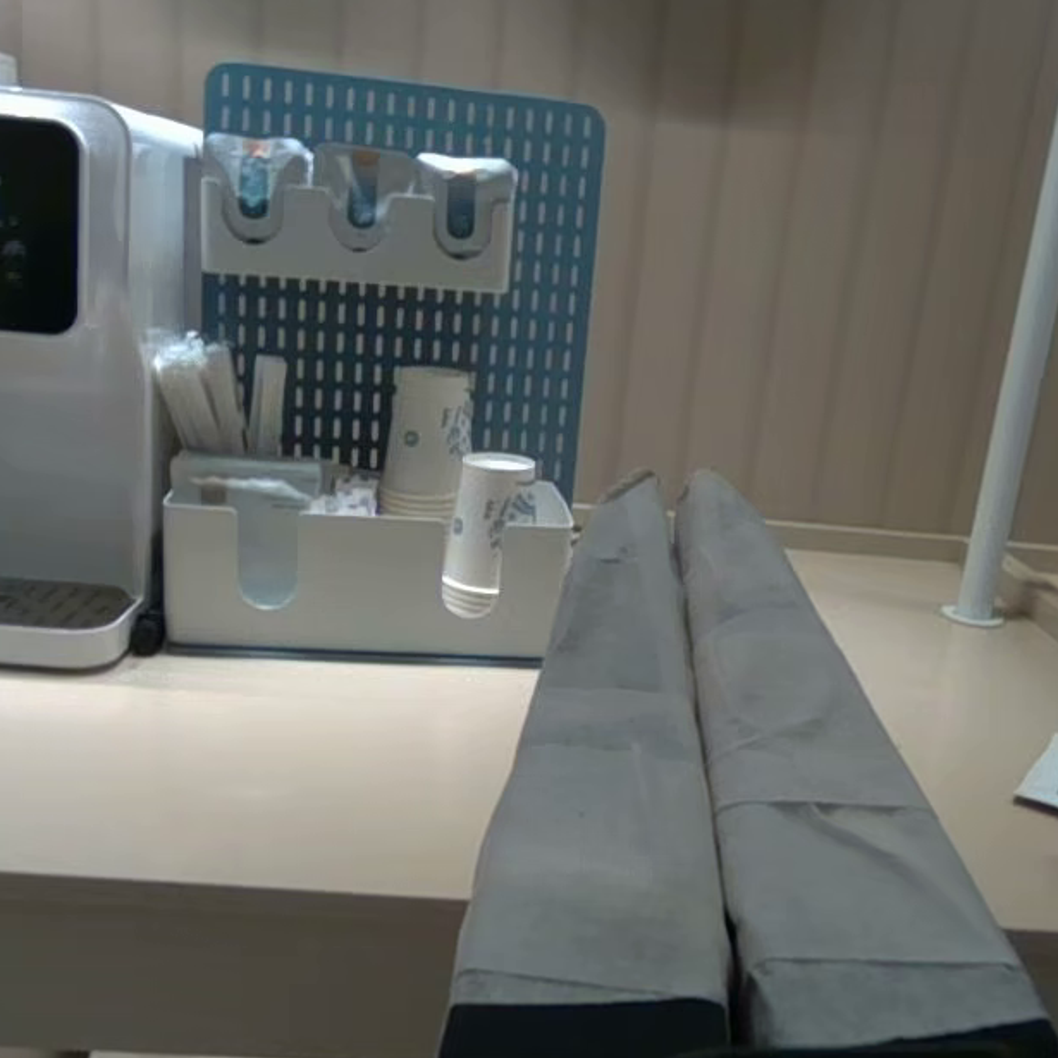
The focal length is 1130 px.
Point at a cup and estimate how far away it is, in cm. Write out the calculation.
Position in the image: (492, 473)
Edges: (452, 610), (503, 452)
Size in pixels = √((503 − 452)² + (610 − 452)²) = 166 px
Physical size ≈ 11.6 cm
Distance = focal length × physical size ÷ size in pixels = 1130 × 11.6 ÷ 166 = 79.0 cm
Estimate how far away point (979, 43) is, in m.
1.082
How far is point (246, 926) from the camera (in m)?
0.528
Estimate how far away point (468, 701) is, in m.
0.745
